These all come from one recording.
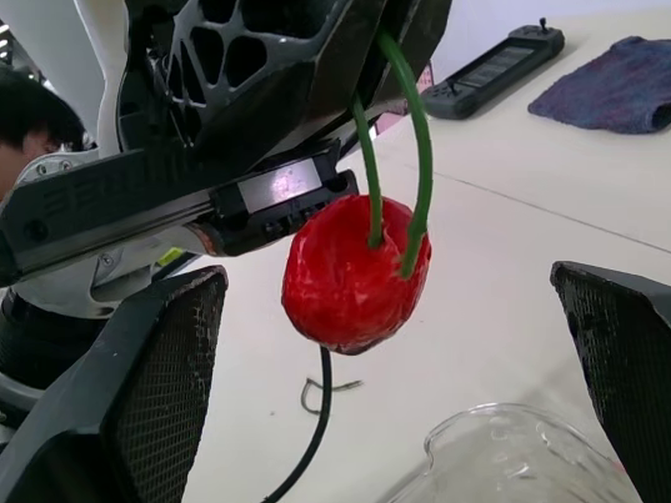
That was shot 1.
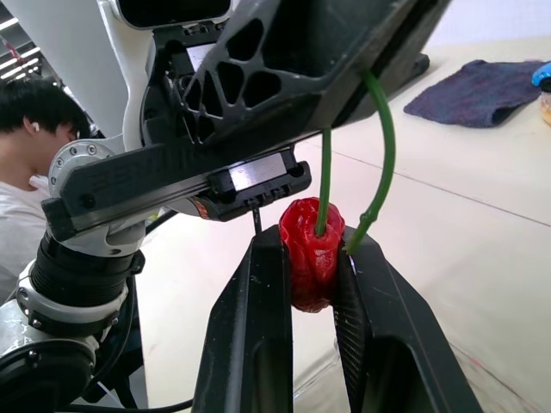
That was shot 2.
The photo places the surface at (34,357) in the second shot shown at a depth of 214 millimetres.
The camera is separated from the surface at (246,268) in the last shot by 70 millimetres.
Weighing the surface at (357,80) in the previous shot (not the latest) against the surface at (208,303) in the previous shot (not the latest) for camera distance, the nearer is the surface at (357,80) in the previous shot (not the latest).
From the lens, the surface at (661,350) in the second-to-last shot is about 66 millimetres away.
